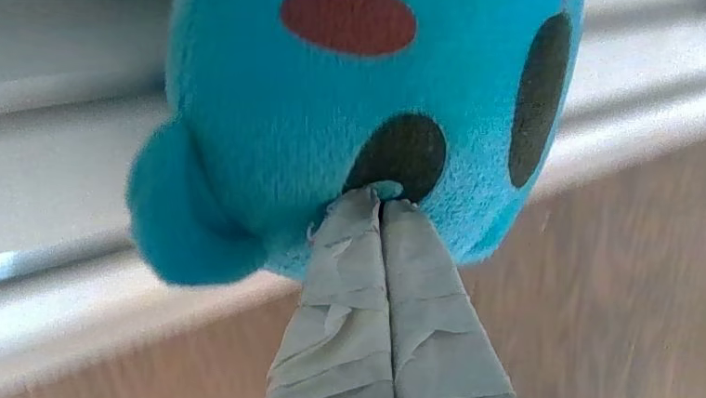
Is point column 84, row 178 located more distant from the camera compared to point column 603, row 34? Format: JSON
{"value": false}

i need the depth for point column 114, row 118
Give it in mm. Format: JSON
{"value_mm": 161}

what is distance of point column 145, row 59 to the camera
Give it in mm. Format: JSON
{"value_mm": 165}

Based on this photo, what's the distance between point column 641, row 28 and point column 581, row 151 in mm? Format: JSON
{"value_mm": 79}

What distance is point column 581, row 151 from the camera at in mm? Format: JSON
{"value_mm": 325}

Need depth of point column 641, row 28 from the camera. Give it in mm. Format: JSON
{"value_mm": 343}

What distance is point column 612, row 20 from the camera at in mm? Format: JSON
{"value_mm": 323}

